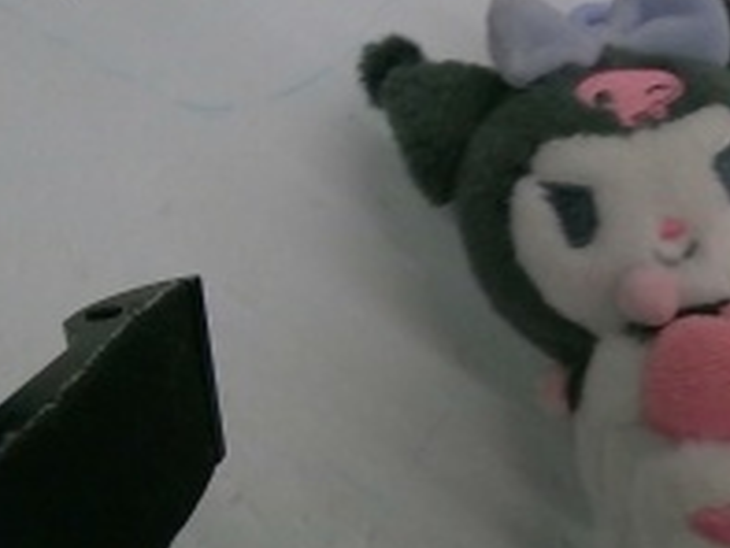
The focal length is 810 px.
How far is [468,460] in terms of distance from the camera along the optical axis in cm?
16.2

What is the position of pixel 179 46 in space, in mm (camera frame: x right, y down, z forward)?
(-45, -57, 214)

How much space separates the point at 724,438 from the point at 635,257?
3.2 centimetres

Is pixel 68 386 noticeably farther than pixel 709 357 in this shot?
No

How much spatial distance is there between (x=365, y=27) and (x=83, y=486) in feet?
0.532

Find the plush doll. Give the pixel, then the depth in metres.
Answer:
(661, 290), 0.124 metres

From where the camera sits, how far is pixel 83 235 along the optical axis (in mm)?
194

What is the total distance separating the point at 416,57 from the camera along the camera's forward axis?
0.176 metres

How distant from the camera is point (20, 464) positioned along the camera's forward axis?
0.066m

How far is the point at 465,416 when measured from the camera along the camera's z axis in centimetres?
16.6

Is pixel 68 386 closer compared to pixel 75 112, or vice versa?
pixel 68 386

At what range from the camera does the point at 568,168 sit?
132mm

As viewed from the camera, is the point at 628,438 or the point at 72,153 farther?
the point at 72,153

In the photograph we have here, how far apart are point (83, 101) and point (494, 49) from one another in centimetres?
10.7

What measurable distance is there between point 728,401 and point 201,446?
0.074m

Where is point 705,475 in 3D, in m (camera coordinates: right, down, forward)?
(0.051, 0.030, 0.114)

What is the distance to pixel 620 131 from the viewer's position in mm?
132

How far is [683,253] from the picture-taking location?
12.5 cm
